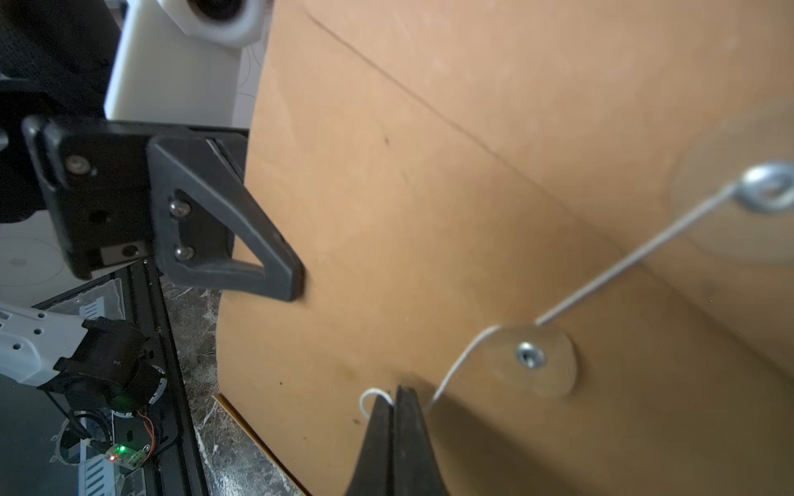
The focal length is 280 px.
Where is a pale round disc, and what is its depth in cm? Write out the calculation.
Position in the image: (547, 381)
Edges: (488, 364), (575, 357)
Apparent size = sqrt((575 - 488)**2 + (364 - 357)**2) = 87 px
True size ~ 2.1 cm
Depth = focal length * true size / apparent size = 280 * 2.1 / 87 = 6.8 cm
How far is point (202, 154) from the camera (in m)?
0.12
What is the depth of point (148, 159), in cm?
11.5
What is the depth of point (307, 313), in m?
0.12
